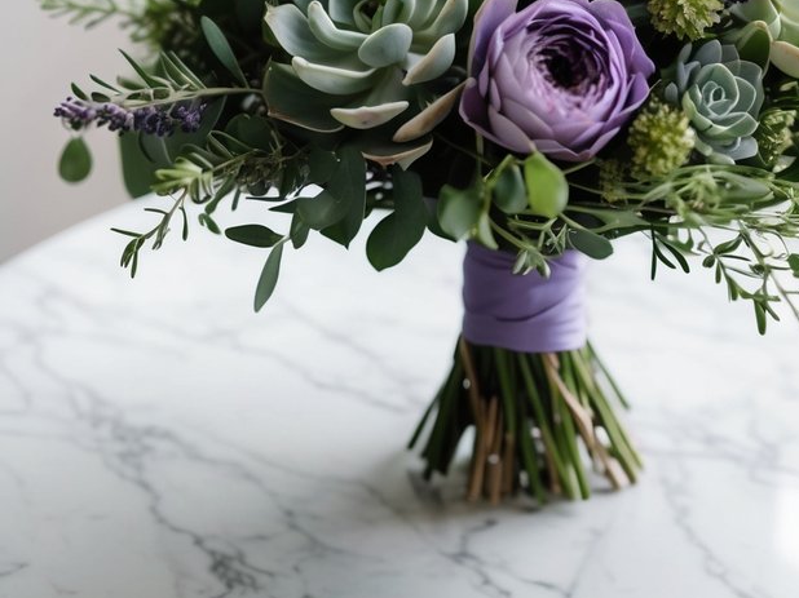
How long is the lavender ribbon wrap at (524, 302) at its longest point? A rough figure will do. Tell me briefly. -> Around 2 in, longest side.
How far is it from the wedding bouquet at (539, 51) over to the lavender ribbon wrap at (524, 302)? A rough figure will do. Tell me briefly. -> Straight line: 6 in.
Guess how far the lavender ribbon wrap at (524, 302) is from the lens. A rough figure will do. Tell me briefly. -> The camera is 36 in from the lavender ribbon wrap at (524, 302).
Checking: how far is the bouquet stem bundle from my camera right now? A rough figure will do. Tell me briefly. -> 37 in from the camera.
